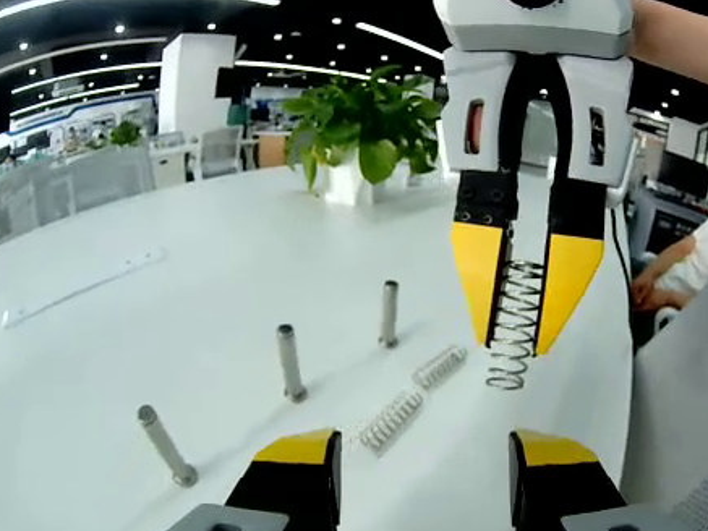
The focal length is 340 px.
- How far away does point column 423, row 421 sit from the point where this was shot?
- 8.3 in.
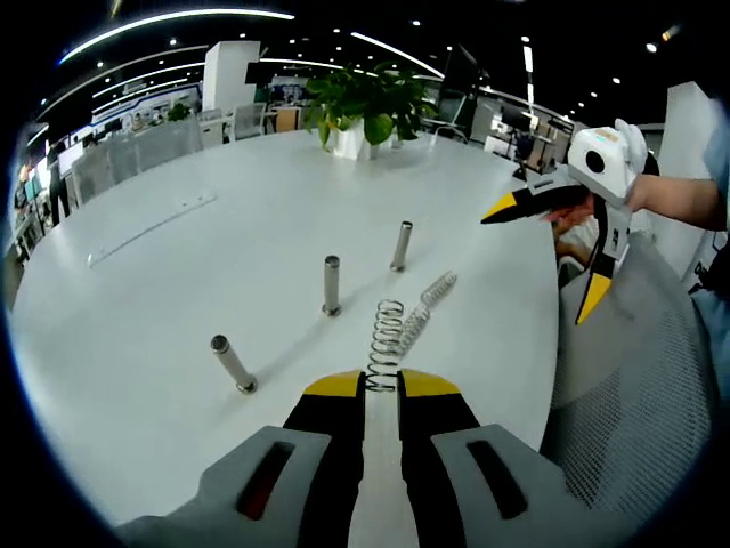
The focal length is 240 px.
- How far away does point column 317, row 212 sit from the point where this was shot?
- 14.4 in.
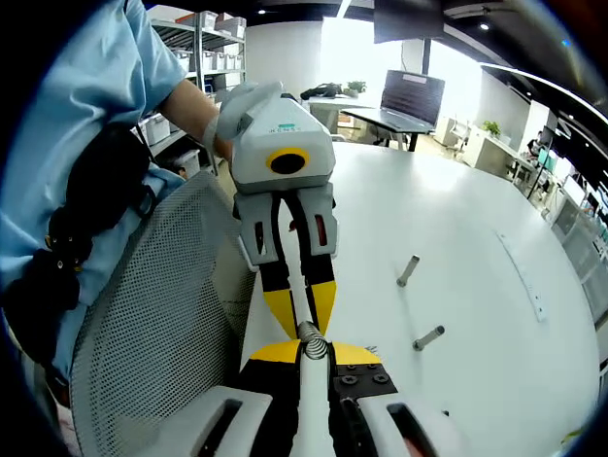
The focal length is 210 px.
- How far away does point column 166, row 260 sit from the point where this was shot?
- 8.1 in.
